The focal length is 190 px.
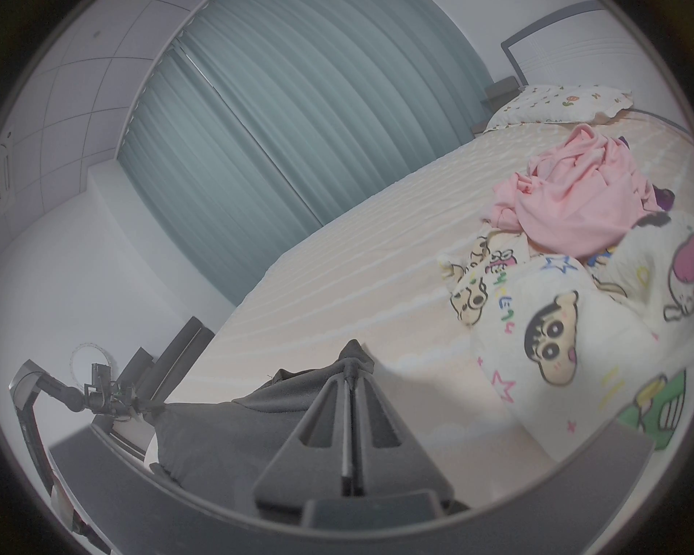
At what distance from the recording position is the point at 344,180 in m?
1.29

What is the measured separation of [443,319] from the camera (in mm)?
189

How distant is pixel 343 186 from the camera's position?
51.72 inches

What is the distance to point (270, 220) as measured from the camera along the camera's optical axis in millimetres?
1549

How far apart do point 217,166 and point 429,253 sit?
1.87 m

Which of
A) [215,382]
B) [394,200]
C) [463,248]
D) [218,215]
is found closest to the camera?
[463,248]

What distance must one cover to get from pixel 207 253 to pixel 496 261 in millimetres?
2464

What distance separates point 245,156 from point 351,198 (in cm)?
94.1

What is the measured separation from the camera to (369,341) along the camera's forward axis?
229 millimetres

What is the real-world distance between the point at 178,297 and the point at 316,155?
2.08m

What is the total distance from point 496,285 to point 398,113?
4.639ft

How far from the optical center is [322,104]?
3.286 ft

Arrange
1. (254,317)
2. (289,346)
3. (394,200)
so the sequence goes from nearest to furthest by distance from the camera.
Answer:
(289,346), (254,317), (394,200)

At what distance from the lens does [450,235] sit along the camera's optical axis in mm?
285

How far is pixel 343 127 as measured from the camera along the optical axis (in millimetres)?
1083

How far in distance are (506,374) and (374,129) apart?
4.745ft

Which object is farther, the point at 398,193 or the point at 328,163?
the point at 328,163

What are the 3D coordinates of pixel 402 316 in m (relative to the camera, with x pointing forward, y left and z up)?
(0.229, -0.070, -0.049)

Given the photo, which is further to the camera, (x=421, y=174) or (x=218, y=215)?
(x=218, y=215)

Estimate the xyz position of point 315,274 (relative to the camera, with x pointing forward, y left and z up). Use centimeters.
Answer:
(54.0, 9.2, 0.8)

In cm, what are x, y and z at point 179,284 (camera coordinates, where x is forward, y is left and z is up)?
(173.2, 193.5, -8.4)

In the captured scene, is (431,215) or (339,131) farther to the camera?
(339,131)

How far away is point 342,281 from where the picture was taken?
0.40 metres
